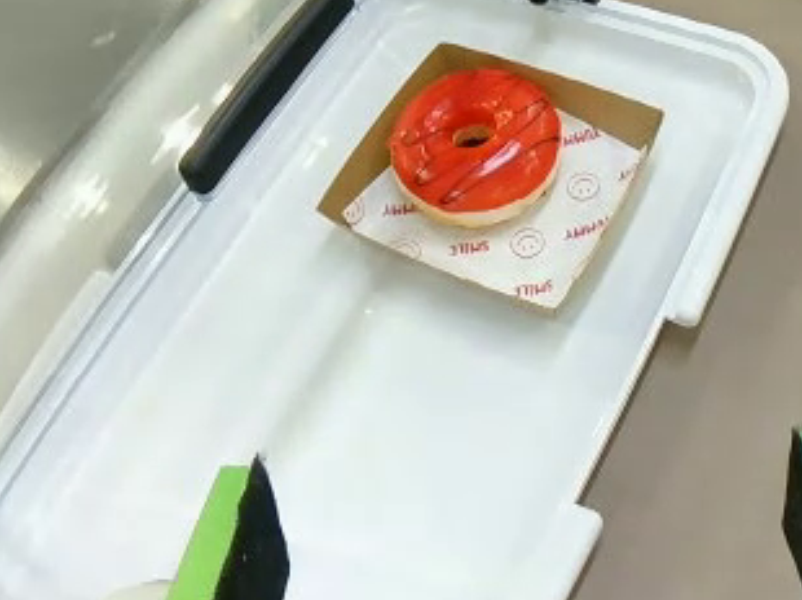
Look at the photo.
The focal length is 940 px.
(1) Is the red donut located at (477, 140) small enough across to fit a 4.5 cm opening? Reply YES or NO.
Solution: NO.
